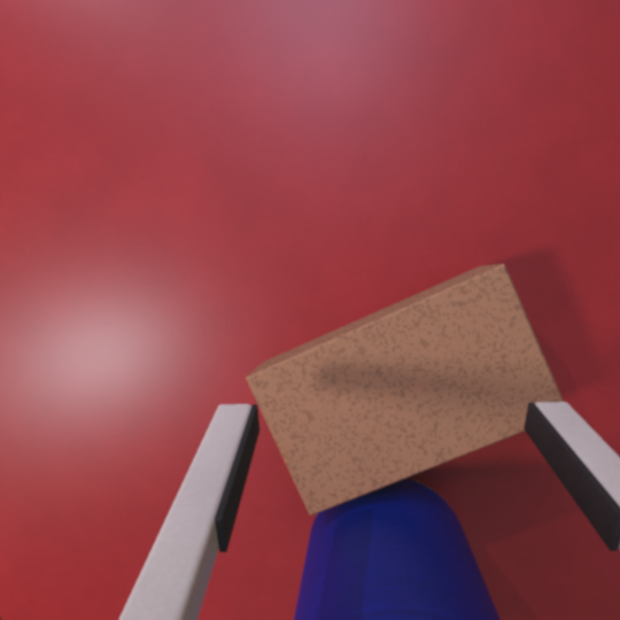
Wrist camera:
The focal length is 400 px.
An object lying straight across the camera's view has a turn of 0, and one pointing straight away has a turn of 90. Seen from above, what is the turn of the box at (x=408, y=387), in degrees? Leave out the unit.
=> 25
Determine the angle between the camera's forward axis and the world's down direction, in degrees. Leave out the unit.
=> 8
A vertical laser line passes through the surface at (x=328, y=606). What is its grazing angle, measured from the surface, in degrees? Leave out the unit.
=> 0
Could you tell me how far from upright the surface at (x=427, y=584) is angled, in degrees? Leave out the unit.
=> 0
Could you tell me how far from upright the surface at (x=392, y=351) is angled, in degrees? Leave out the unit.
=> 90
